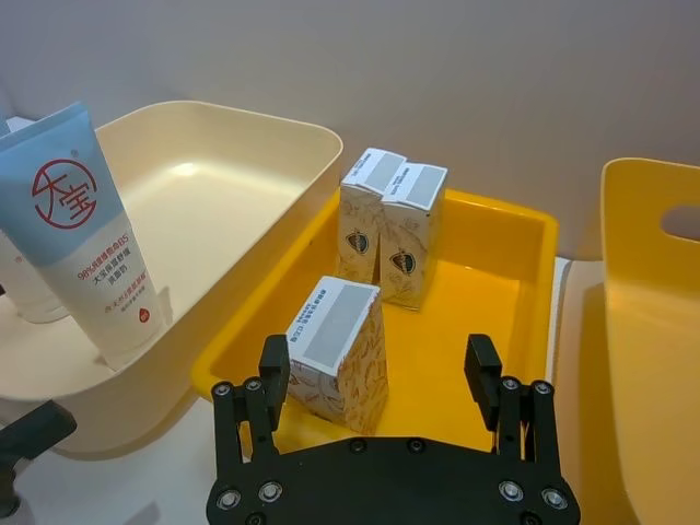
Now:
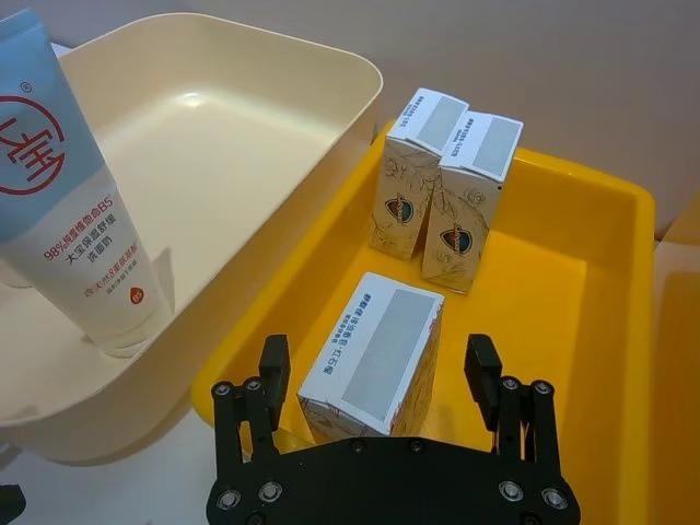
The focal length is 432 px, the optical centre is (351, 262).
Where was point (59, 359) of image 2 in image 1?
[74, 379]
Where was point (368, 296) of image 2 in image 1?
[323, 291]
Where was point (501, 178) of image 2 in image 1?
[428, 208]
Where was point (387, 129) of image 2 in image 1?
[342, 178]
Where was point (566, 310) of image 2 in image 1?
[502, 318]
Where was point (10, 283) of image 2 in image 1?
[32, 320]
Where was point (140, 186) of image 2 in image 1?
[142, 239]
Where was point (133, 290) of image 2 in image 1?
[142, 310]
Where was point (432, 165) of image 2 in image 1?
[377, 203]
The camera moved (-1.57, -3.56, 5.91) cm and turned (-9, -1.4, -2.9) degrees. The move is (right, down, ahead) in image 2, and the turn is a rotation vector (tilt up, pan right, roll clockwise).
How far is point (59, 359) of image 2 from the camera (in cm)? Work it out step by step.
Same point in image 1: (74, 379)
Lens distortion: small
Corrected for the turn = (74, 379) rotated by (9, 1.4, 2.9) degrees = (92, 294)
Shift in y = 294 − 359 = -65 px
Pixels from centre = 294 − 262 = 32 px
Depth = (focal length × move down − pixels from centre × move ahead) ÷ shift = (432 × (-3.56) − 32 × 5.91) ÷ (-65) = (-1537.92 − 189.12) ÷ (-65) = -1727.04 ÷ (-65) = 26.6 cm
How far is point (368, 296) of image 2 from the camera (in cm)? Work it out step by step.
Same point in image 1: (323, 291)
Lens distortion: small
Corrected for the turn = (323, 291) rotated by (9, 1.4, 2.9) degrees = (334, 222)
Shift in y = 222 − 296 = -74 px
Pixels from centre = 222 − 262 = -40 px
Depth = (focal length × move down − pixels from centre × move ahead) ÷ shift = (432 × (-3.56) − (-40) × 5.91) ÷ (-74) = (-1537.92 − (-236.4)) ÷ (-74) = -1301.52 ÷ (-74) = 17.6 cm
